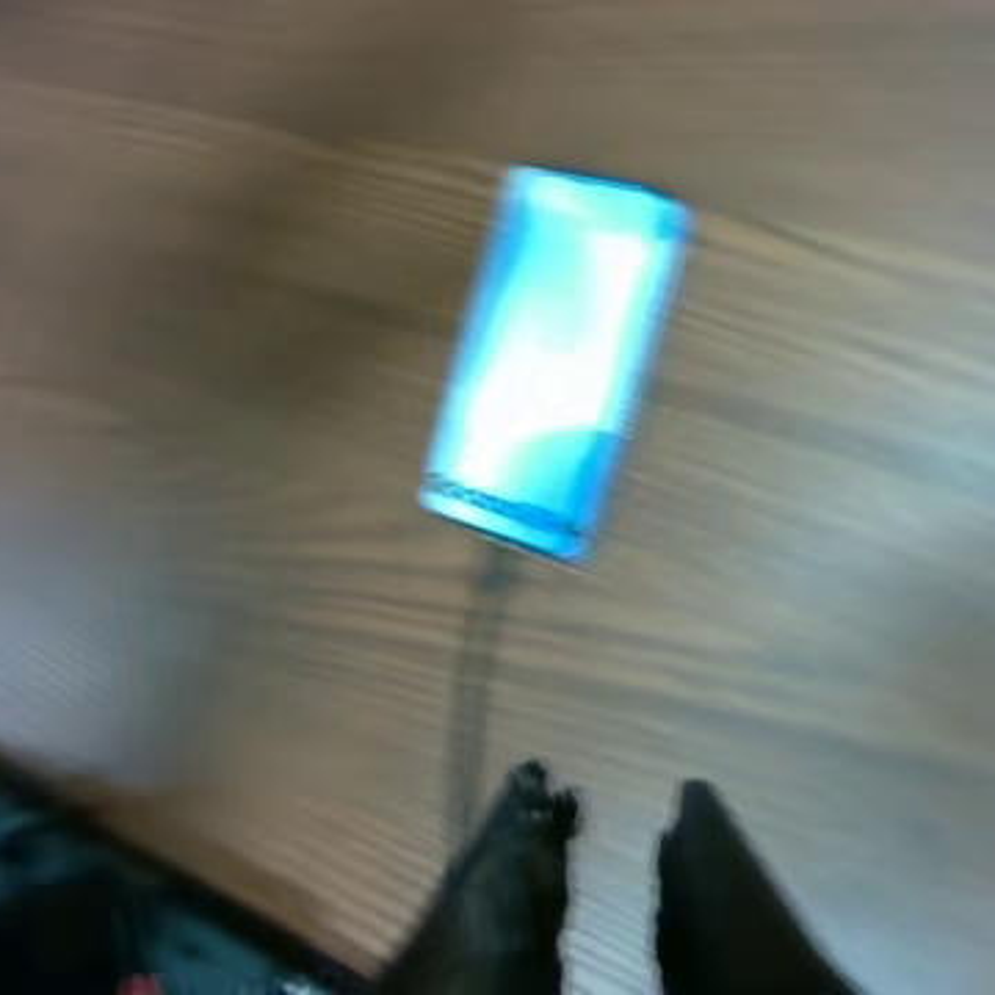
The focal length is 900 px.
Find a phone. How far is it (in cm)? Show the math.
Location: (570, 299)
Opposite edges: (501, 537), (604, 178)
Apparent span = √((604 - 501)² + (537 - 178)²) = 373 px
True span ≈ 15.6 cm
Distance = focal length · true span / apparent span = 900 · 15.6 / 373 = 37.6 cm
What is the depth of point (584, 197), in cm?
37.6
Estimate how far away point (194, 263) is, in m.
0.45
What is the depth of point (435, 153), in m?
0.41
